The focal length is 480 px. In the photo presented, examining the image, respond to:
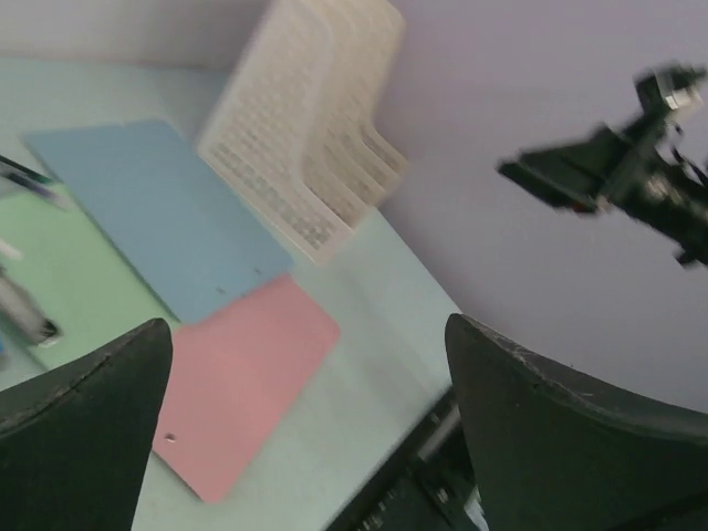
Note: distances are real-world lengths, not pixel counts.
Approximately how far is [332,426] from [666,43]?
687mm

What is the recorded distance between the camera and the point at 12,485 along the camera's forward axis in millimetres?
66

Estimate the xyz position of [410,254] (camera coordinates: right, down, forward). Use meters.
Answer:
(0.104, -0.020, 0.906)

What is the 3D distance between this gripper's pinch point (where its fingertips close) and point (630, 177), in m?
0.40

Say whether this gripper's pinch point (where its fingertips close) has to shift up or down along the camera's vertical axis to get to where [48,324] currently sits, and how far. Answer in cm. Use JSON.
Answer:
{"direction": "down", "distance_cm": 3.7}

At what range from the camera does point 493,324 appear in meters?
0.93

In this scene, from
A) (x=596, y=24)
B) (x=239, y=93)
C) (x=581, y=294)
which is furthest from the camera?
(x=581, y=294)

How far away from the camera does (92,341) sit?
1.432ft

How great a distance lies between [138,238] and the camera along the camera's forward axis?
0.54 meters

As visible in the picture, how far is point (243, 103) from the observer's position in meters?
0.63

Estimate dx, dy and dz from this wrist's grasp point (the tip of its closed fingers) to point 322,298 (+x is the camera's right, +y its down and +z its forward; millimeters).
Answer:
(-31, 28, 532)

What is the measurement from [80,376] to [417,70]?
89.5cm

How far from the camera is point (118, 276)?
49.6 cm

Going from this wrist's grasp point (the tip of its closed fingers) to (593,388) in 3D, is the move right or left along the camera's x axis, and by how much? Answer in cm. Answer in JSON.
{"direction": "right", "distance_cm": 5.9}

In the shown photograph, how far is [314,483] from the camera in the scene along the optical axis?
50.1 centimetres

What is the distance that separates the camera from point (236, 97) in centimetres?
63.2

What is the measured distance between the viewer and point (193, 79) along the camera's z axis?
80.9cm

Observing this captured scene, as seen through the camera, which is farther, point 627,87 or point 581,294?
point 581,294

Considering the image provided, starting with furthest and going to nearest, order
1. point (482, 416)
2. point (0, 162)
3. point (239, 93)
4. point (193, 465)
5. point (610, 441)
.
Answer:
1. point (239, 93)
2. point (0, 162)
3. point (193, 465)
4. point (482, 416)
5. point (610, 441)

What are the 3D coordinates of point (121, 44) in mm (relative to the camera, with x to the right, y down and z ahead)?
(-359, -341, 700)

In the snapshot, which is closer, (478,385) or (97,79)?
(478,385)

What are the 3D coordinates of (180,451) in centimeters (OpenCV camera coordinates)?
(-16.0, 17.2, 42.4)

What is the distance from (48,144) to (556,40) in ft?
2.43

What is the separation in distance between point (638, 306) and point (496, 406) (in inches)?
31.60

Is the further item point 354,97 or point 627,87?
point 354,97

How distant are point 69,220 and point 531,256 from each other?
72.3 centimetres

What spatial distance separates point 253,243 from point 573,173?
0.40 metres
